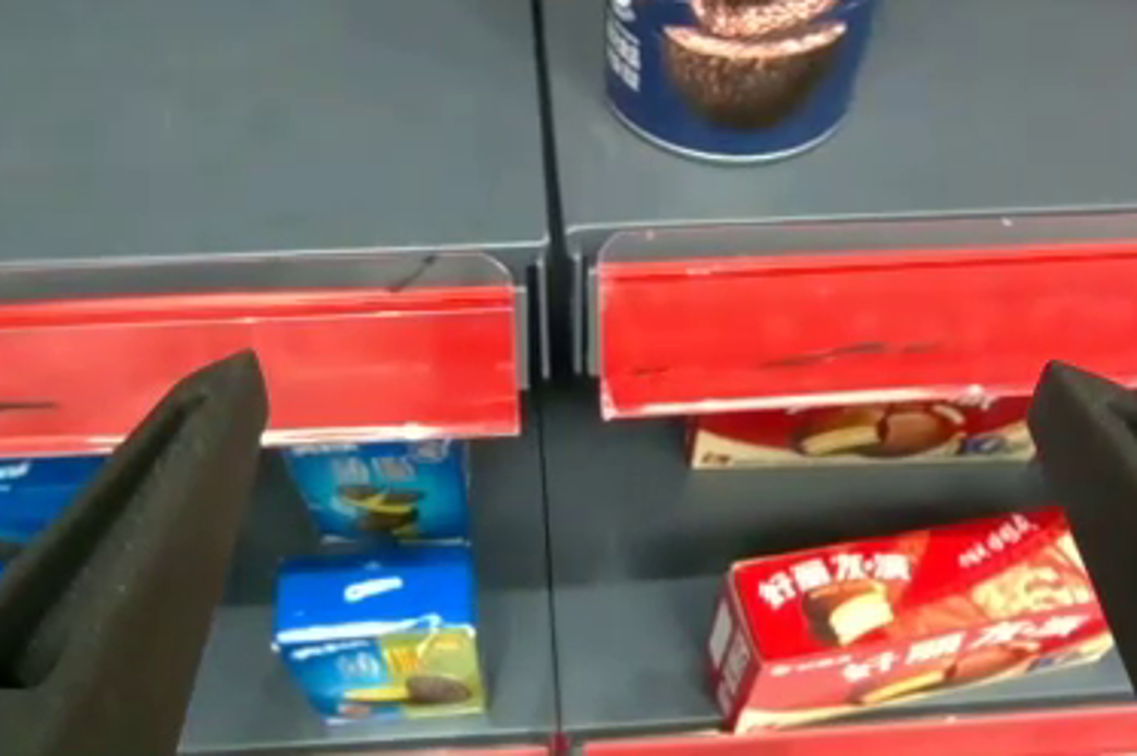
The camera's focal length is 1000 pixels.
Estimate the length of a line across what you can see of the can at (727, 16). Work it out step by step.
True size ~ 5.9 cm
Edges: (608, 16), (873, 16)
Size in pixels = 873 - 608 = 265 px
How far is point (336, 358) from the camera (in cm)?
23.8
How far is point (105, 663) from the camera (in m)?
0.08
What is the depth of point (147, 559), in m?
0.09
